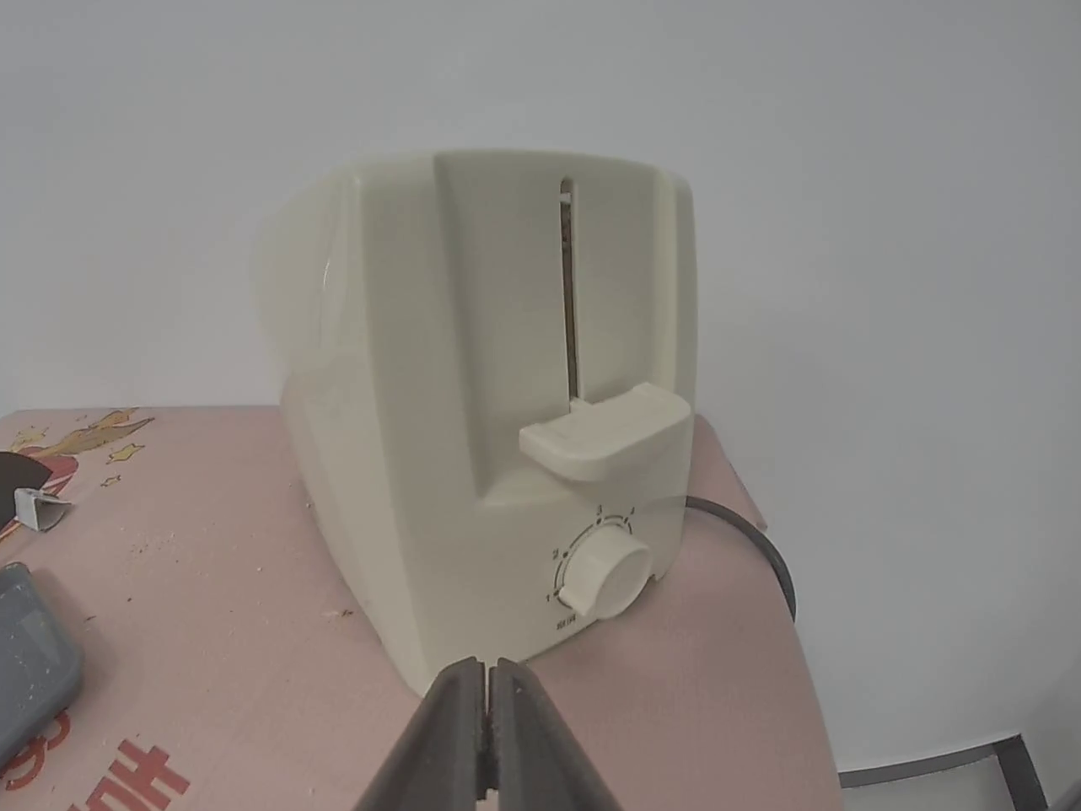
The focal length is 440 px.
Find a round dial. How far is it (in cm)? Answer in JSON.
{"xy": [606, 571], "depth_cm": 12.4}
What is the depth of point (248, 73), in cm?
27.4
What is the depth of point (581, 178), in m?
0.100
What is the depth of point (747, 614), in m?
0.157
